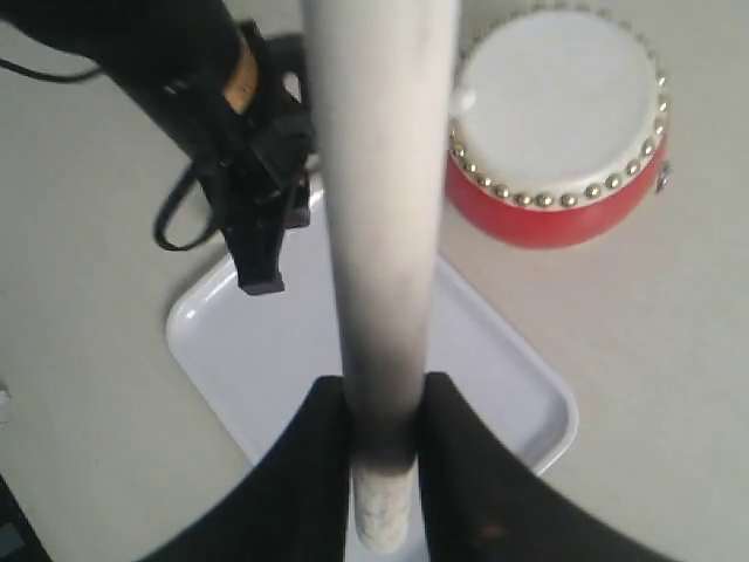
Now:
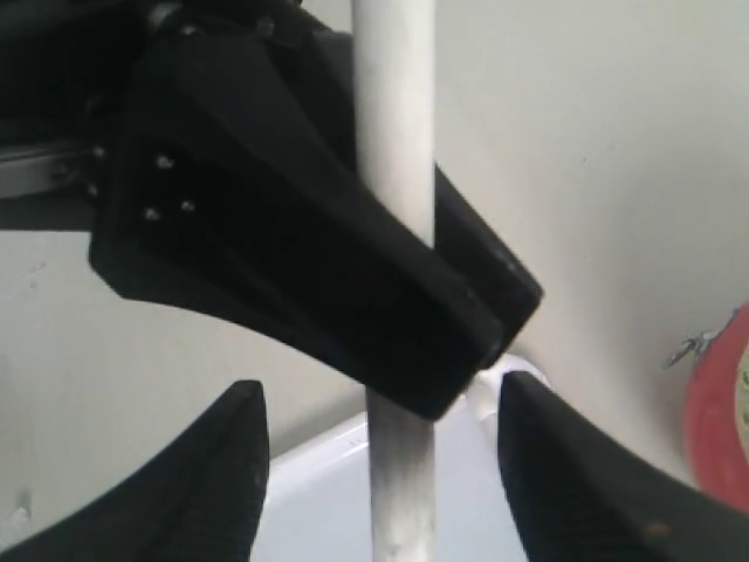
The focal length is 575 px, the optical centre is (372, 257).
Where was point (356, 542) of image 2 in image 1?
[265, 316]
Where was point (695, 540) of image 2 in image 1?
on the gripper
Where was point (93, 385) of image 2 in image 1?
[30, 284]
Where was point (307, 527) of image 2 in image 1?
[229, 319]
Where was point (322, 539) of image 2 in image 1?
[242, 322]
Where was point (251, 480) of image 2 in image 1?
on the gripper
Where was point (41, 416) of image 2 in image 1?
out of view
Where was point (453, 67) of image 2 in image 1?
out of view
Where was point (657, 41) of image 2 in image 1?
out of view
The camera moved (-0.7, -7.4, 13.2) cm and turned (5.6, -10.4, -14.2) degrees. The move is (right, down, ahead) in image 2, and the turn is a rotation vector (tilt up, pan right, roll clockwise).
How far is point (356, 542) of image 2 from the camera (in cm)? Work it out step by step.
In image 1: (265, 316)
Lens distortion: small
Corrected for the turn = (265, 316) rotated by (-5.6, 10.4, 14.2) degrees = (351, 356)
Disparity in y = 356 - 542 = -186 px
Pixels from centre = 356 - 257 = 99 px
Depth = (focal length * move down - pixels from centre * move ahead) / disparity = (575 * (-7.4) - 99 * 13.2) / (-186) = (-4255 - 1306.8) / (-186) = -5561.8 / (-186) = 29.9 cm
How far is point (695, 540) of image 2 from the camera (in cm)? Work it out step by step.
In image 1: it moves with the camera, so can't triangulate
Estimated depth ~ 6.2 cm
